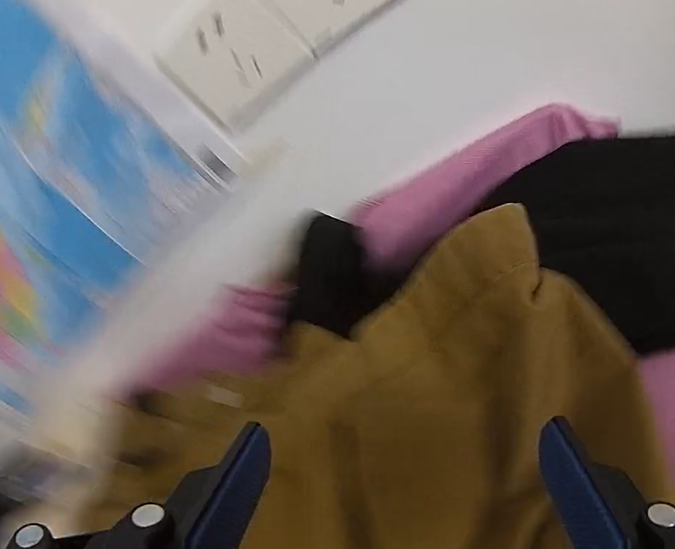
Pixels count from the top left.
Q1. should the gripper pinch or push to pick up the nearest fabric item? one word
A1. Pinch

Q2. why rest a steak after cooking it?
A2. So the juices redistribute

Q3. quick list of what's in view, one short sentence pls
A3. Brown, pink and black fabric items, a white wall with a socket panel, and a blurry colourful print on the left.

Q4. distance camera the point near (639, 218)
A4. 20.8 centimeters.

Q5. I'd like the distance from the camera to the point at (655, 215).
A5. 20.9 centimeters.

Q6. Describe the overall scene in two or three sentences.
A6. The wrist camera looks at a pile of clothing or cloth lying against a pale surface, tilted in the frame. A mostly blue, multicoloured picture or print is on the left, and a socket panel is near the top. The left side is smeared by motion blur, while the middle and right are clearer.

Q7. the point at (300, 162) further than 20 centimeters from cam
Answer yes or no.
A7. Yes.

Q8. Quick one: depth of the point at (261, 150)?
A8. 33.2 centimeters.

